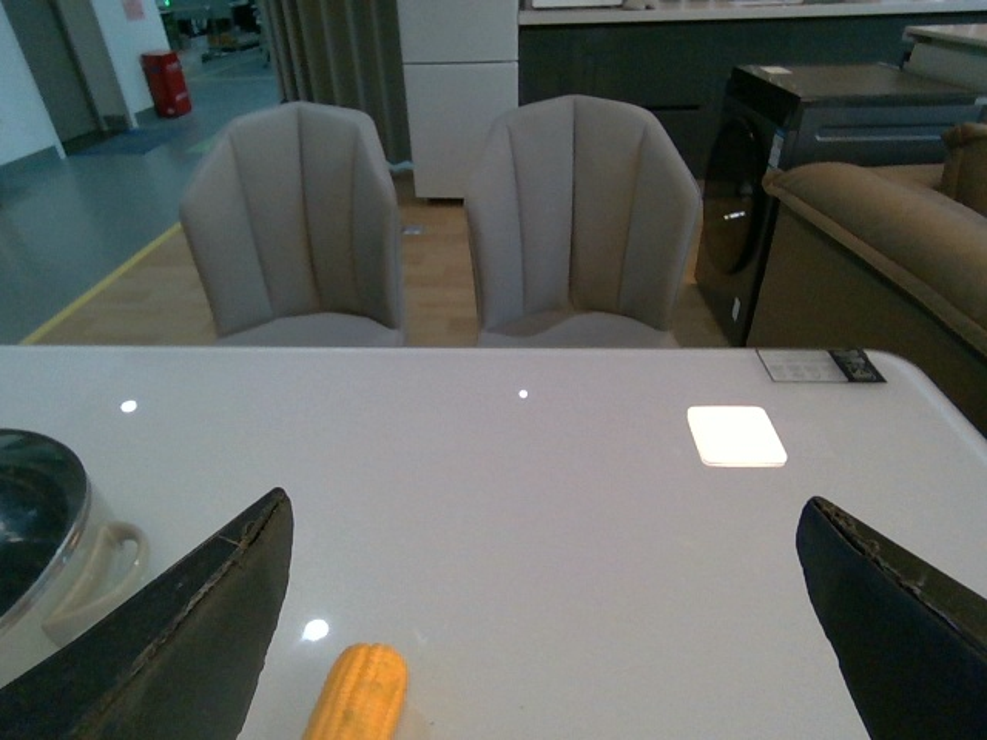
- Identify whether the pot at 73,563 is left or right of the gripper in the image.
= left
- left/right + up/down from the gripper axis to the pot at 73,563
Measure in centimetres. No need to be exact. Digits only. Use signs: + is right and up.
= (-26, -21)
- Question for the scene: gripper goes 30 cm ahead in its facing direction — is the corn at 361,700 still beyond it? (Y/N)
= N
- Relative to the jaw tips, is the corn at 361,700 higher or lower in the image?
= lower
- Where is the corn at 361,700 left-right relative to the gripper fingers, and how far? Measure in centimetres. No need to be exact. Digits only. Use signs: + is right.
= -9
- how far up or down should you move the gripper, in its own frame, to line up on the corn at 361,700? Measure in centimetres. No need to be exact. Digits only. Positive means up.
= -28
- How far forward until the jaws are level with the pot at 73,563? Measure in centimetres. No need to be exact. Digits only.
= 19
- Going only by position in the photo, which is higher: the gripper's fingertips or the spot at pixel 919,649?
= the gripper's fingertips
